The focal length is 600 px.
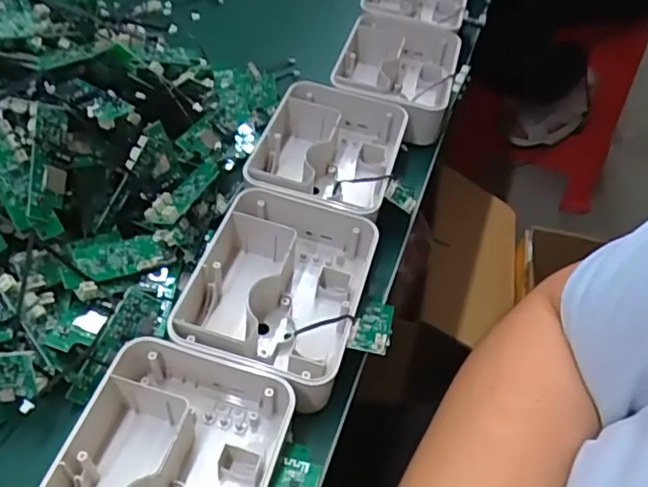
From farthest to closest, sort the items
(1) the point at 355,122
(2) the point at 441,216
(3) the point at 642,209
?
(3) the point at 642,209
(2) the point at 441,216
(1) the point at 355,122

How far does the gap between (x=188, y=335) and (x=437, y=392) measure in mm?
553

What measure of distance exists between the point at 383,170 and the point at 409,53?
0.594ft

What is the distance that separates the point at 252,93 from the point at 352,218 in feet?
0.588

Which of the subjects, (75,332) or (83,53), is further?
(83,53)

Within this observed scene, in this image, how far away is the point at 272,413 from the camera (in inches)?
13.43

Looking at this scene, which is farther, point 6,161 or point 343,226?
point 343,226

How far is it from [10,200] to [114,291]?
3.10 inches

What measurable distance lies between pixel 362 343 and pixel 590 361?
11.8 cm

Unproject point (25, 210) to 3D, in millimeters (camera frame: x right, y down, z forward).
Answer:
(-168, -19, 336)

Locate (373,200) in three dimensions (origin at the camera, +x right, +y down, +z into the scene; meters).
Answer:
(0.039, -0.034, 0.463)

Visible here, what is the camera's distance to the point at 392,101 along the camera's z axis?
0.468 metres

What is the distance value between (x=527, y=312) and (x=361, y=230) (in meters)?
0.121

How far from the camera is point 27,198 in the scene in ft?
1.105

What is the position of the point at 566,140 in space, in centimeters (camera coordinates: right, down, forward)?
(53.2, -22.7, 130.2)

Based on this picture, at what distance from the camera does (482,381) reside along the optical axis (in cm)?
30.1

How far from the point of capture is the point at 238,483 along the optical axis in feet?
1.040

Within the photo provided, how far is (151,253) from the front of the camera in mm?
384

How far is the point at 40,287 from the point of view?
1.141ft

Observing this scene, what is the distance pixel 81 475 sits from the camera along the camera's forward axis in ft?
0.972

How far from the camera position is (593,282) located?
30.1 centimetres

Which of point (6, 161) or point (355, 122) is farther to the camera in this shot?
point (355, 122)

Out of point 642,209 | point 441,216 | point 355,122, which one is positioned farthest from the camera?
point 642,209
